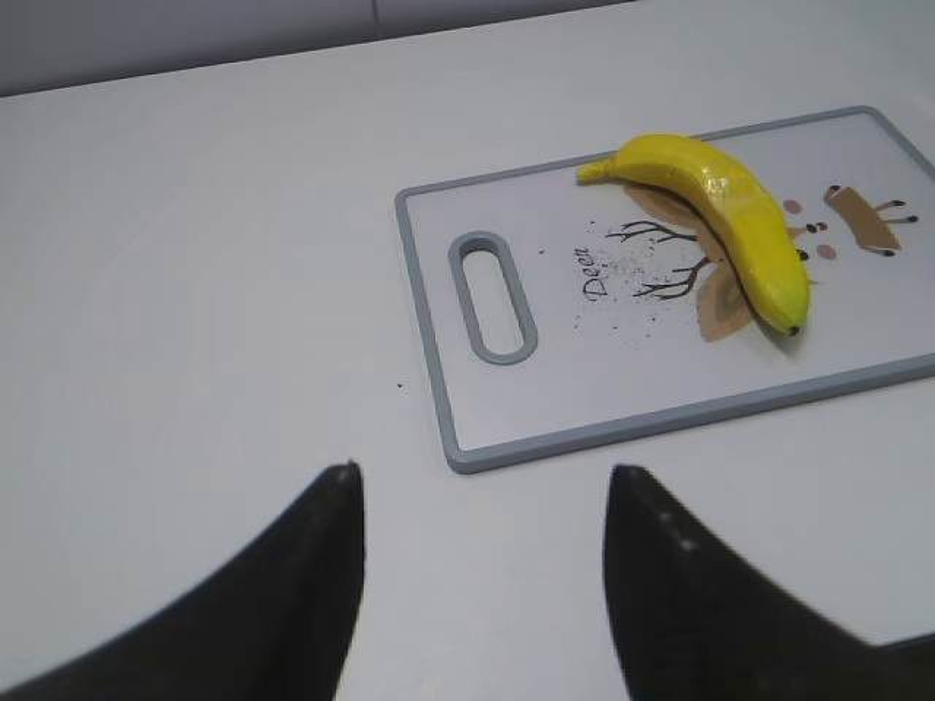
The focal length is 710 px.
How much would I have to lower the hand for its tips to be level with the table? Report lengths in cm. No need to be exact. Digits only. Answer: 23
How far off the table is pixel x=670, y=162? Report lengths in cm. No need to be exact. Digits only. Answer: 3
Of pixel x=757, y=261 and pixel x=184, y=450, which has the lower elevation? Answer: pixel x=184, y=450
